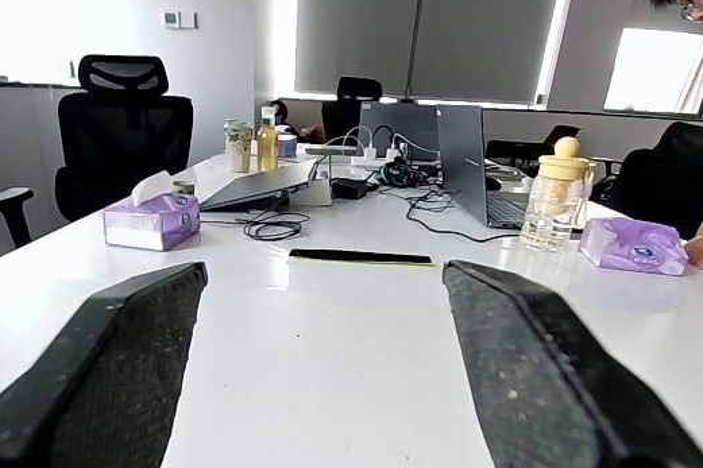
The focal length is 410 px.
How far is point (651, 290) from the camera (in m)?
0.564
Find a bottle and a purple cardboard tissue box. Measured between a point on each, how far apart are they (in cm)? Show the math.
Bottle: pixel (559, 185), depth ~ 65.4 cm
Purple cardboard tissue box: pixel (615, 243), depth ~ 62.1 cm
Gap in the image plane ~ 11.4 cm
Depth gap = 65.4 - 62.1 = 3.3 cm
Straight-line distance = sqrt(gap in the image plane**2 + depth gap**2) = sqrt(11.4**2 + 3.3**2) = 11.9 cm
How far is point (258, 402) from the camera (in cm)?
32.1
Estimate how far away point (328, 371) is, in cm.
36.3
